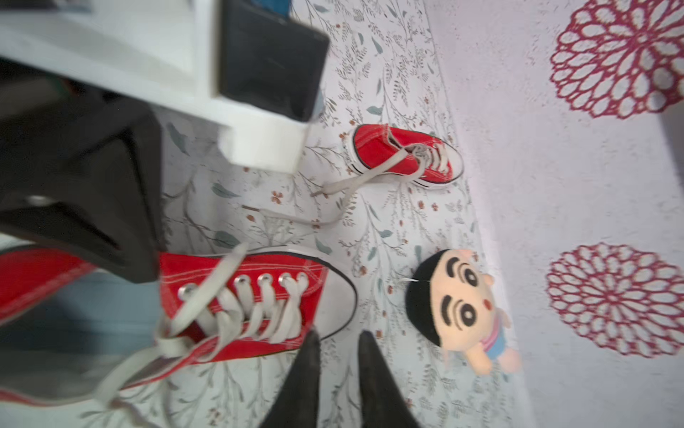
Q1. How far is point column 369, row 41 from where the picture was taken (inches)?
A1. Point column 369, row 41 has a depth from the camera of 17 in.

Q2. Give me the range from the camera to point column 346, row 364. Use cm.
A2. From the viewpoint of this photo, point column 346, row 364 is 28 cm away.

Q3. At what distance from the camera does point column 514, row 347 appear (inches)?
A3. Point column 514, row 347 lies at roughly 20 in from the camera.

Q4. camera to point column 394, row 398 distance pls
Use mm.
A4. The estimated depth of point column 394, row 398 from the camera is 63 mm.

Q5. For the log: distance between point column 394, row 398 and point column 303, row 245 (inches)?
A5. Point column 394, row 398 and point column 303, row 245 are 9 in apart.

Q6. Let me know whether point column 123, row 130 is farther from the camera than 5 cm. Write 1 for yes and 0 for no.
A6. 1

